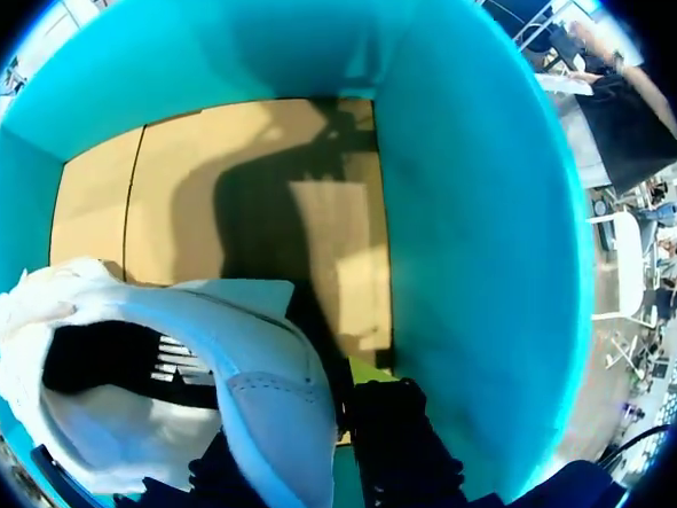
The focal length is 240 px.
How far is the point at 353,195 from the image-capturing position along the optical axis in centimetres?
16.7

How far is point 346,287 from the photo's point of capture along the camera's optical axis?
159 millimetres

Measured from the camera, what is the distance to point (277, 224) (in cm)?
15.8

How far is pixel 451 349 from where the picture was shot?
0.093 m

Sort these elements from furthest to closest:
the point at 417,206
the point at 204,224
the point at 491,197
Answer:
the point at 204,224 → the point at 417,206 → the point at 491,197

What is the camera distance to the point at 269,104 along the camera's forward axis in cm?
16.7

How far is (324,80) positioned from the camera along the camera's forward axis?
5.99 inches

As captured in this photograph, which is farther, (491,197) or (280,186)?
(280,186)

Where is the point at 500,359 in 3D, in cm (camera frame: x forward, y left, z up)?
(6.3, -5.6, -3.5)

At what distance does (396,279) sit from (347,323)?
0.143 ft

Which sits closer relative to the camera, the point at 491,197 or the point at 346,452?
the point at 491,197

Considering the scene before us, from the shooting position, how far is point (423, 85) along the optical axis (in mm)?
100

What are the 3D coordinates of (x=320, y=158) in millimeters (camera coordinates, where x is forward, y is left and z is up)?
(167, 13, 69)

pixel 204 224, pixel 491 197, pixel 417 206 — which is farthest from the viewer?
pixel 204 224

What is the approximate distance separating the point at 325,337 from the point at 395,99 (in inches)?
6.54

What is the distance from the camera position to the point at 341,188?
0.166m

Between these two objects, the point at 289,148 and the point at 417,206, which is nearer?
the point at 417,206

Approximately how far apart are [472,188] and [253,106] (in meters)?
0.176

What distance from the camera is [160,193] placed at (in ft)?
0.481

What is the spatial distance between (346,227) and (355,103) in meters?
0.111

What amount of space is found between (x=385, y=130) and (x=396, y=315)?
0.131 meters

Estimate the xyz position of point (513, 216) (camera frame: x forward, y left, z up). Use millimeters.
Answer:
(61, -55, 12)

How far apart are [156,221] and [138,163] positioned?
0.066 m
